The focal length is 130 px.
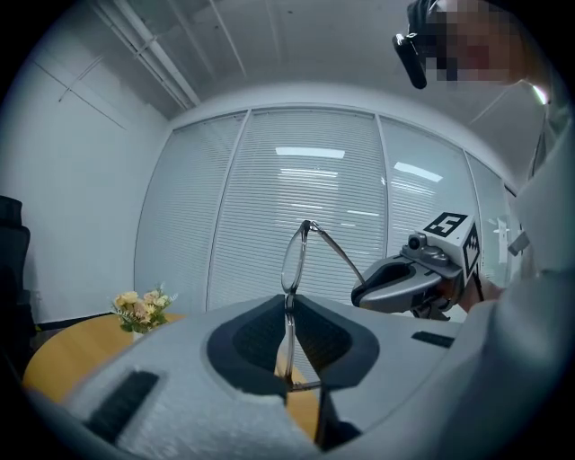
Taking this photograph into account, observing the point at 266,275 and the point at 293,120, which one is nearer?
the point at 266,275

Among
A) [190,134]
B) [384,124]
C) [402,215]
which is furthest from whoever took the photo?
[190,134]

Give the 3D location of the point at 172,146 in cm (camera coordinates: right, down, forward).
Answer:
(-128.5, -91.4, 110.6)

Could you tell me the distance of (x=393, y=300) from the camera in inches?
4.39

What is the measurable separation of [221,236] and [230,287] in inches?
13.34

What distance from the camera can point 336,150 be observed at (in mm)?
844

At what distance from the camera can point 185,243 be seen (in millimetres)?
887

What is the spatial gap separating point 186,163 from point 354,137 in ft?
4.76

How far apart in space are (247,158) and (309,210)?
610mm

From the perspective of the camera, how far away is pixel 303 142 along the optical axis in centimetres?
88.8

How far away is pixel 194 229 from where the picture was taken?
0.89 m

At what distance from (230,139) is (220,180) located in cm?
39.7

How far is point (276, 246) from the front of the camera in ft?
2.63

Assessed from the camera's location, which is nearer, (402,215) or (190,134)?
(402,215)

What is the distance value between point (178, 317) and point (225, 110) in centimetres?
177.6

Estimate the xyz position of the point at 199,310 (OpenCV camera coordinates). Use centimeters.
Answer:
(-64.1, 60.0, 79.7)

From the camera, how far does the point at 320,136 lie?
0.88m

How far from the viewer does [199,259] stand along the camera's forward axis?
85.2 cm

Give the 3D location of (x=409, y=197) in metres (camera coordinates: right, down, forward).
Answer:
(0.819, -0.211, 0.722)

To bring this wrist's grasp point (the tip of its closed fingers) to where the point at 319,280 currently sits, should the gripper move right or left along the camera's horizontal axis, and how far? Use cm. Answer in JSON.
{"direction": "right", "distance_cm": 17.4}

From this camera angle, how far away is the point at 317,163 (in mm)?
846

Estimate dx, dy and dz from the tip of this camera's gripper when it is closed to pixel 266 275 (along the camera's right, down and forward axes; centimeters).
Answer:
(-13.7, 23.1, 67.6)

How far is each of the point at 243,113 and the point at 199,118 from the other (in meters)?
0.58

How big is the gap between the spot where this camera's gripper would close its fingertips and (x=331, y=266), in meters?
0.70

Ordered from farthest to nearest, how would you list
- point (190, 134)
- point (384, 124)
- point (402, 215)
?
point (190, 134) → point (384, 124) → point (402, 215)

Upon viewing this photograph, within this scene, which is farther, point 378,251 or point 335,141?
point 335,141

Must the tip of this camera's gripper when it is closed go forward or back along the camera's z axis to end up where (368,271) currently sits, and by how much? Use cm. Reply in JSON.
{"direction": "forward", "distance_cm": 6.3}
